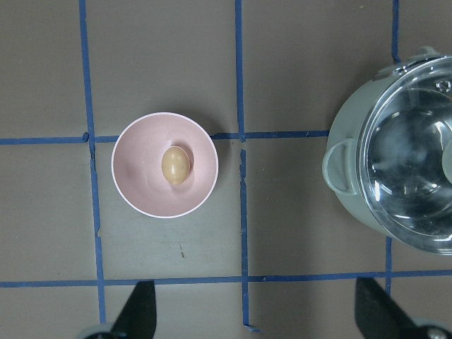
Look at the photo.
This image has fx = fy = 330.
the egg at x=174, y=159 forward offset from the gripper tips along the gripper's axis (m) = 0.33
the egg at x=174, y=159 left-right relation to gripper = left
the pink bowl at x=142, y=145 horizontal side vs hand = left
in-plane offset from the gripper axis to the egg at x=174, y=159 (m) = left 0.09, then up 0.04
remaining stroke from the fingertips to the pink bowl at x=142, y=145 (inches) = 14
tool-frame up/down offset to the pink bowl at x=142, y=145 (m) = up 0.06
